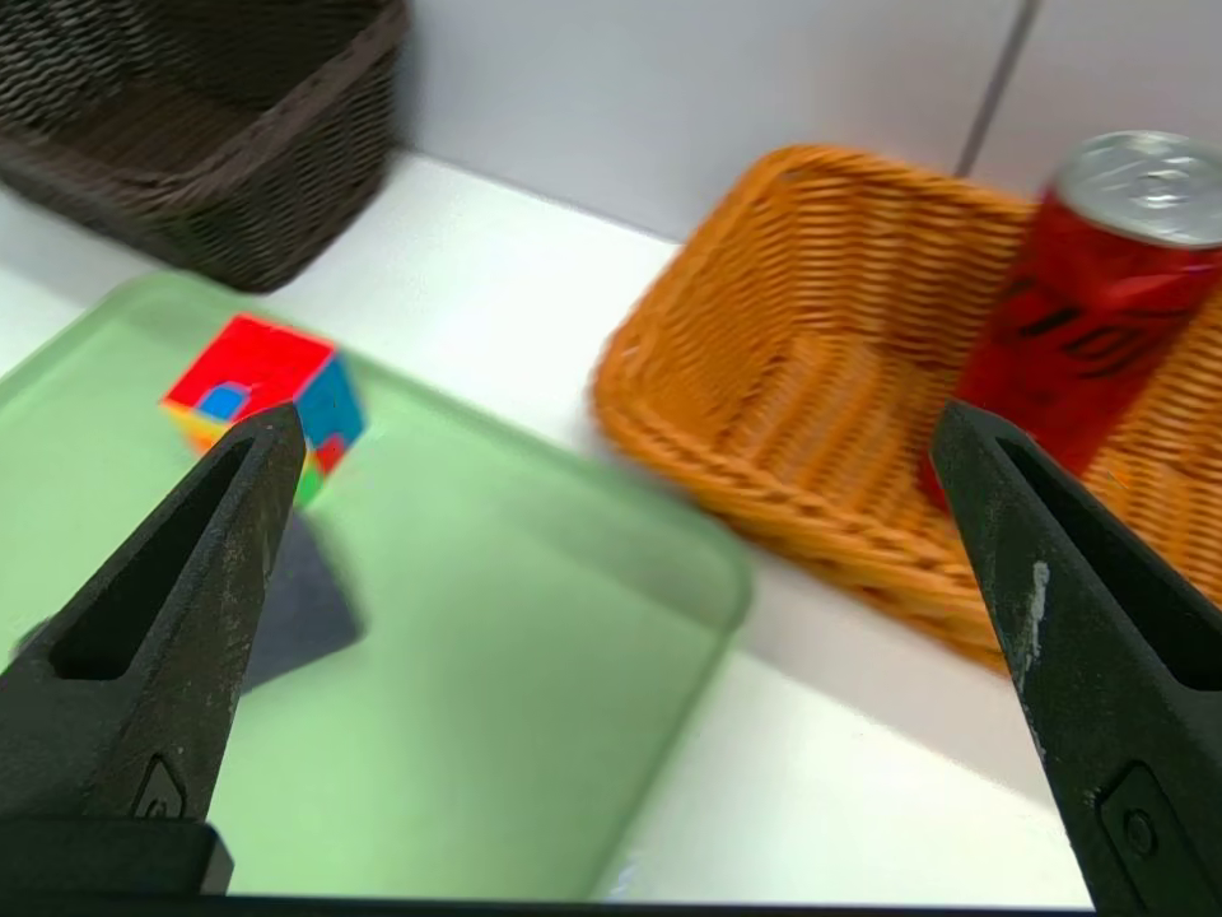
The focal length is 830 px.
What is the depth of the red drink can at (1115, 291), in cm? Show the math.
Physical span ≈ 5.4 cm
Edge pixels: (1025, 233), (1180, 334)
Span in pixels = √((1180 - 1025)² + (334 - 233)²) = 185 px
Distance = focal length × physical span / span in pixels = 830 × 5.4 / 185 = 24.2 cm
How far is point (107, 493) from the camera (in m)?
0.39
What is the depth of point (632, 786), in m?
0.30
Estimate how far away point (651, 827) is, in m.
0.29
